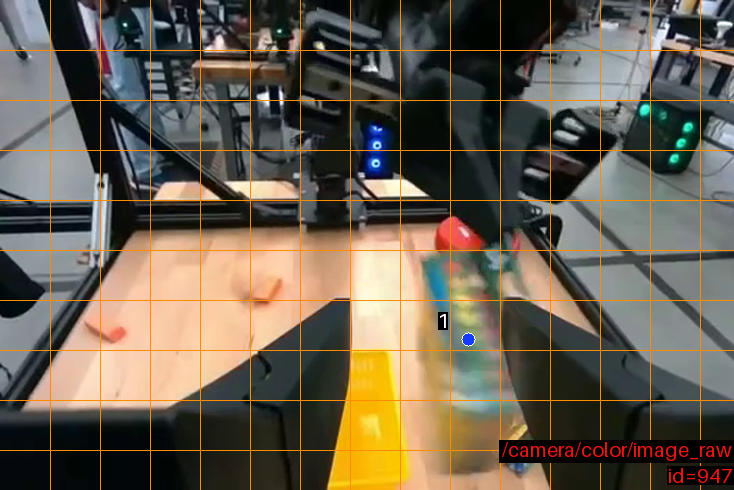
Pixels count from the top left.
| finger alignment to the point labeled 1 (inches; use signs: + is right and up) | 0.8, -1.6 |
